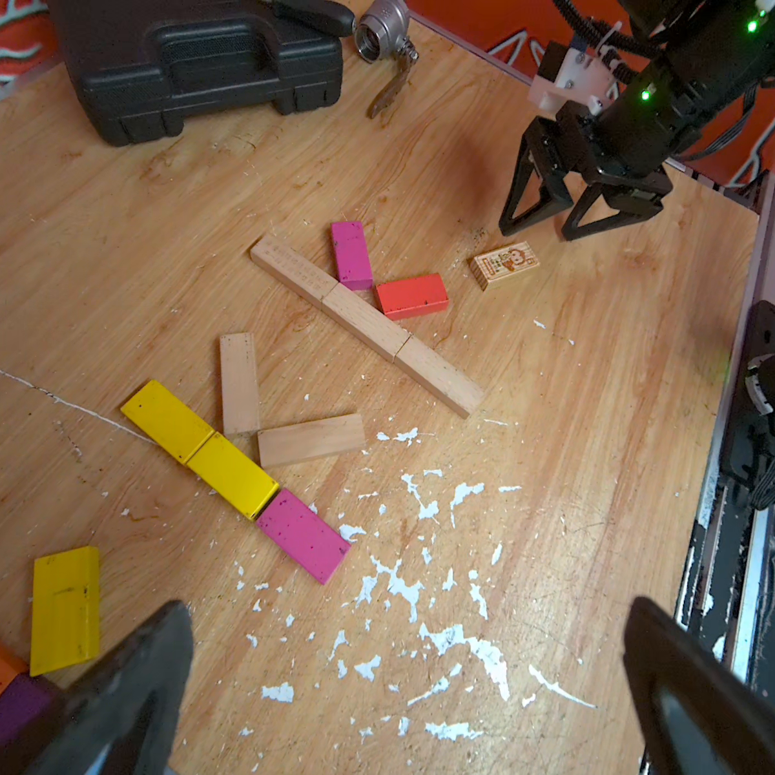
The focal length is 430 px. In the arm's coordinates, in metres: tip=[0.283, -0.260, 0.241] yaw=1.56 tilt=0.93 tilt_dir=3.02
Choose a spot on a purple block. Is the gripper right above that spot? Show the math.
Purple block: at (11, 708)
Spot straight below the gripper: (358, 605)
Offset right in the image ≈ -0.187 m
Offset up in the image ≈ -0.047 m
Image right, in the arm's axes = (cos(yaw), sin(yaw)) = (cos(1.56), sin(1.56)) = (0.011, 1.000)
Image up, in the arm's axes = (-sin(yaw), cos(yaw)) = (-1.000, 0.011)
Move = offset right · image right + offset up · image up = -0.187 · (0.011, 1.000) + (-0.047) · (-1.000, 0.011) = (0.045, -0.188) m
New position = tip + move = (0.283, -0.260) + (0.045, -0.188) = (0.328, -0.448) m
Distance to move = √(0.045² + (-0.188)²) = 0.193 m
Lined up (within 0.02 m)? 0.193 ≥ 0.02, so no
